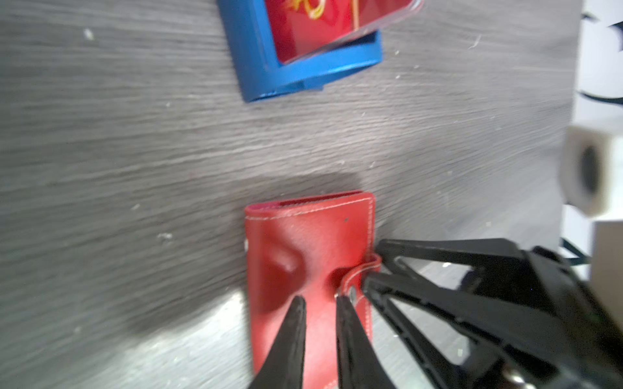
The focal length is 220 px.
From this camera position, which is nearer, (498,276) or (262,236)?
(262,236)

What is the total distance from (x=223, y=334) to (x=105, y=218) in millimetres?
70

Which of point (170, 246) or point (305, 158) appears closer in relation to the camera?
point (170, 246)

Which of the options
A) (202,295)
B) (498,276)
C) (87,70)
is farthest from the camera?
(498,276)

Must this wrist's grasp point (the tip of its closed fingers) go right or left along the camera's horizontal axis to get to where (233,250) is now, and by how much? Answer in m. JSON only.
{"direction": "left", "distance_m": 0.039}

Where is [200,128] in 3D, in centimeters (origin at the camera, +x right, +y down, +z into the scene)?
(-4.8, -2.3, 9.0)

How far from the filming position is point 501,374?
9.0 cm

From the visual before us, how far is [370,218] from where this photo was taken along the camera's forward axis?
0.125m

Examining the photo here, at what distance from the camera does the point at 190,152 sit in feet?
0.294

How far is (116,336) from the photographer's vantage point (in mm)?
84

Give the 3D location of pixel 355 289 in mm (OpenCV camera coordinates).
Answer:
(23, 56, 127)

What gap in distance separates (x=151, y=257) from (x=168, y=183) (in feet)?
0.094

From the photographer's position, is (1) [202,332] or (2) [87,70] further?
(1) [202,332]

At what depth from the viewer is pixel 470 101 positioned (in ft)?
0.640

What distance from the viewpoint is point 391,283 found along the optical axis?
0.112 metres

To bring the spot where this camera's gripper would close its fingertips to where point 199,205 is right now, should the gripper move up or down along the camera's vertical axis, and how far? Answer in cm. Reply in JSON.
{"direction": "up", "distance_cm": 4.4}

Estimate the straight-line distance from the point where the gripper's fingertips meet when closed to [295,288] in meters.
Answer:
0.017

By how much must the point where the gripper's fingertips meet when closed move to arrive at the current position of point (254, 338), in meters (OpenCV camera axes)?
(-0.030, 0.018, 0.012)

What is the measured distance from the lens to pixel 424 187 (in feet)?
0.571

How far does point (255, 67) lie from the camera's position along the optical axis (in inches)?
3.33

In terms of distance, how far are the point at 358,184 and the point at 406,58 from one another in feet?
0.287

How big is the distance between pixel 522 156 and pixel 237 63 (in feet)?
1.135

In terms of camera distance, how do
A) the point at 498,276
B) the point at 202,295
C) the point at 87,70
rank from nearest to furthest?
the point at 87,70, the point at 202,295, the point at 498,276

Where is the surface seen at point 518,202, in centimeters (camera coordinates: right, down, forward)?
(26.2, 1.8, 28.3)

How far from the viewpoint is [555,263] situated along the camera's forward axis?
11.2 cm

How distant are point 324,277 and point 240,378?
6.5 cm

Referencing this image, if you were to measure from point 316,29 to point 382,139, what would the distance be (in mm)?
83
